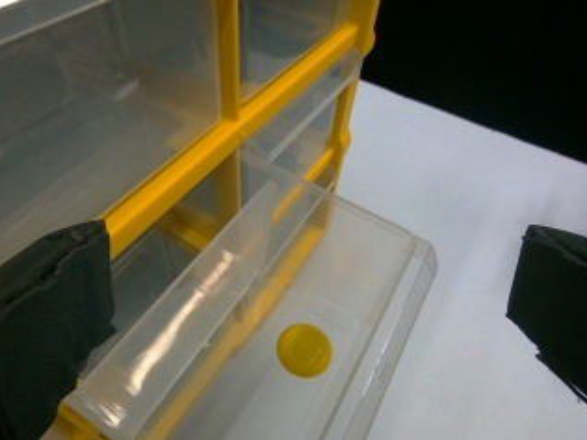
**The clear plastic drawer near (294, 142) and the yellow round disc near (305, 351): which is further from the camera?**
Of the clear plastic drawer near (294, 142) and the yellow round disc near (305, 351), the one sitting further away is the clear plastic drawer.

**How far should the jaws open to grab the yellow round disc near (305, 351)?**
The yellow round disc near (305, 351) is approximately 0.026 m in width.

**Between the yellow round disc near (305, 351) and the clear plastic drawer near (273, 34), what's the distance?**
A string stretched from the yellow round disc near (305, 351) to the clear plastic drawer near (273, 34) would measure 0.151 m.

